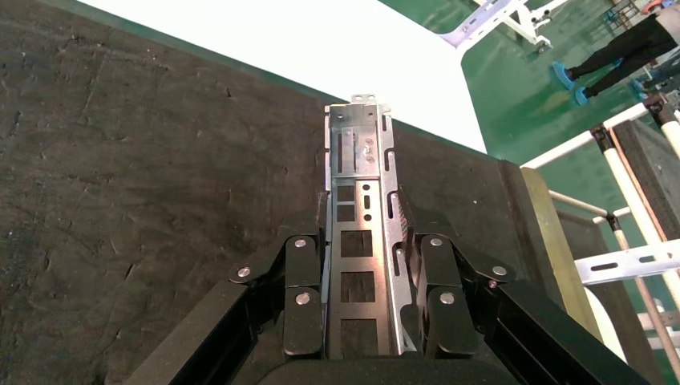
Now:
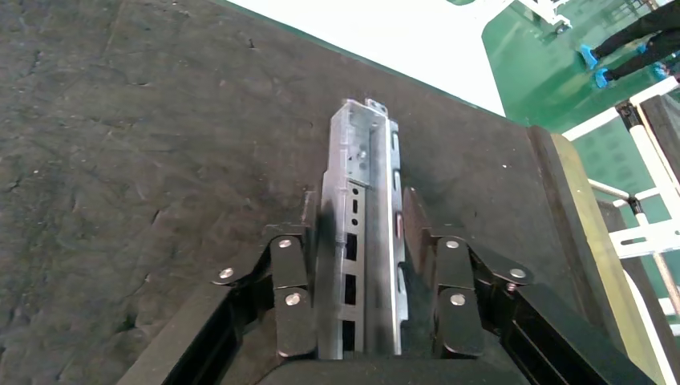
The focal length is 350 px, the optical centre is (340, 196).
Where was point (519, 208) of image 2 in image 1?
[489, 242]
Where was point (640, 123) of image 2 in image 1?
[613, 146]
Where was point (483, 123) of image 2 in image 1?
[455, 160]
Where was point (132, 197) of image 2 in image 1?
[107, 253]
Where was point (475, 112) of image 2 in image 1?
[447, 149]
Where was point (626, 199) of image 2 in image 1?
[605, 216]
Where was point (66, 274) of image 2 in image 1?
[37, 335]
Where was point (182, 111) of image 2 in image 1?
[158, 164]
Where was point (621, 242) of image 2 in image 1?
[591, 268]
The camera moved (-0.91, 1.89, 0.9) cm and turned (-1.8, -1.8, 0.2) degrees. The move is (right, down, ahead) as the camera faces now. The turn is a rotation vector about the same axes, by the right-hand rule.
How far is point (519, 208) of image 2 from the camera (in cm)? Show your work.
In image 1: (489, 242)
Lens distortion: small
Without the rotation = (489, 242) rotated by (1.8, 1.8, -0.2) degrees = (502, 231)
Disparity in y = 231 - 208 = 23 px
Pixels from centre = 231 - 196 = 35 px
Depth = (focal length · move down - pixels from centre · move ahead) / disparity = (350 · 1.89 - 35 · 0.9) / 23 = (661.5 - 31.5) / 23 = 630 / 23 = 27.4 cm
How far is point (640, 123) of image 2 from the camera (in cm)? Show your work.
In image 1: (613, 146)
Lens distortion: small
Without the rotation = (613, 146) rotated by (1.8, 1.8, -0.2) degrees = (632, 132)
Disparity in y = 132 - 123 = 9 px, too small to triangulate
Estimated depth ≈ 77.1 cm
